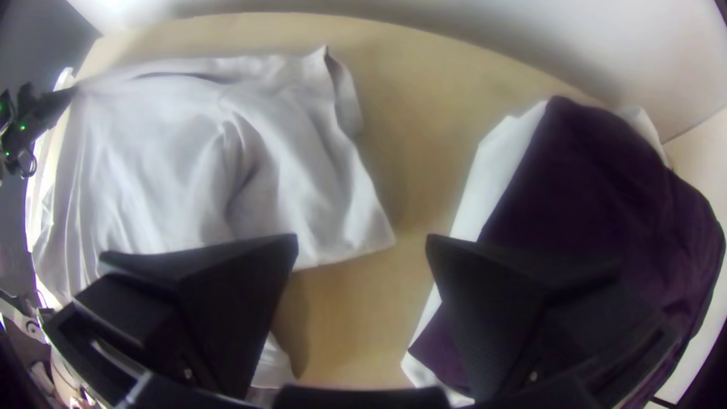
[request] Between point (330, 265) and point (392, 88), which is further from where the shot was taken?
[reply] Point (392, 88)
[request] Between point (340, 72) and point (554, 60), which is further from where the shot was taken?
[reply] Point (554, 60)
[request] Between point (493, 76) and point (160, 226), which is further from where the shot was taken?
[reply] Point (493, 76)
[request] What's the spatial distance between point (330, 265) and point (554, 60)?
[reply] 46.6 cm
[request] Can you estimate how far point (160, 226) is from point (392, 88)?
[reply] 21.1 cm
[request] i need the depth for point (448, 39)
[reply] 19.9 cm
[request] Point (448, 39) and point (340, 72): distance?
[reply] 10.1 cm
